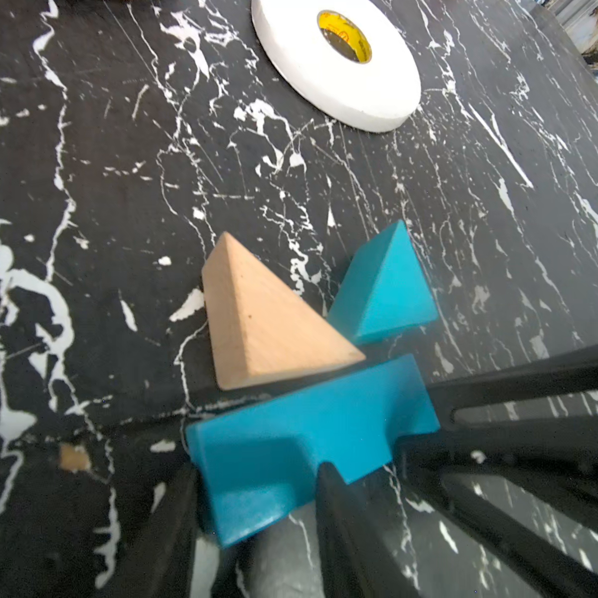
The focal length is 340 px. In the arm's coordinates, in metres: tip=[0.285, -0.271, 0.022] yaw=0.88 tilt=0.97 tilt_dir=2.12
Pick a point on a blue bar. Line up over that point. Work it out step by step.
Blue bar: pixel (314, 424)
Going straight down, the gripper lands at: (260, 480)
Error right in the image ~ 0.010 m
Error up in the image ~ 0.013 m
Image right, in the arm's axes = (cos(yaw), sin(yaw)) = (cos(0.88), sin(0.88)) = (0.637, 0.771)
Image up, in the arm's axes = (-sin(yaw), cos(yaw)) = (-0.771, 0.637)
Move = error right * image right + error up * image up = 0.010 * (0.637, 0.771) + 0.013 * (-0.771, 0.637) = (-0.004, 0.016) m
Goal = tip + move = (0.285, -0.271) + (-0.004, 0.016) = (0.281, -0.255) m
Distance to move = sqrt((-0.004)**2 + 0.016**2) = 0.016 m
Already lined up (within 0.02 m)? 0.016 < 0.02, so yes
